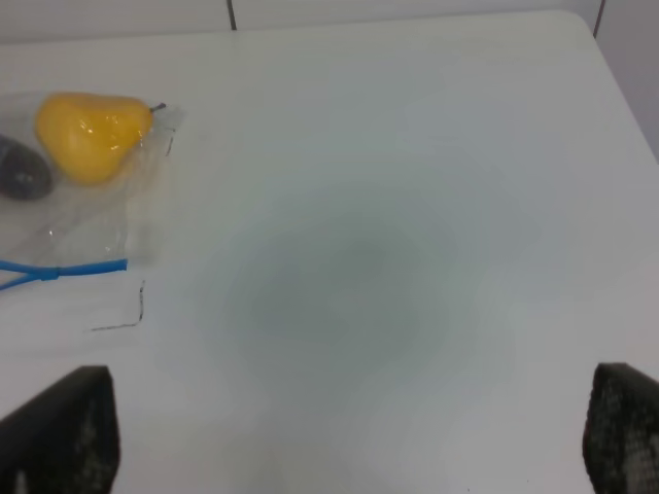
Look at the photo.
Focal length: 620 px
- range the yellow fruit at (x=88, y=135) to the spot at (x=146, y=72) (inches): 8.4
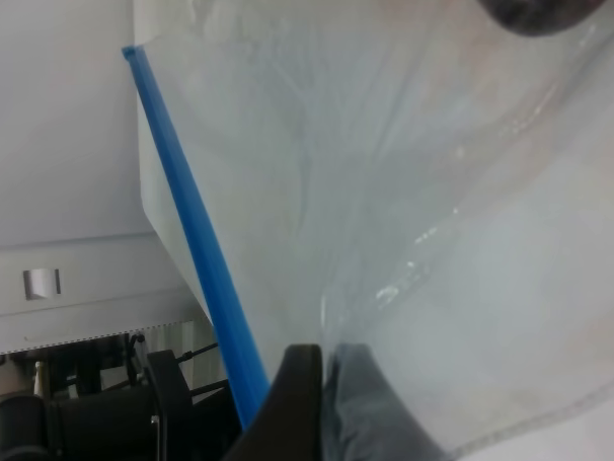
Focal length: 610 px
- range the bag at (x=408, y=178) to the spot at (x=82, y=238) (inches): 32.3
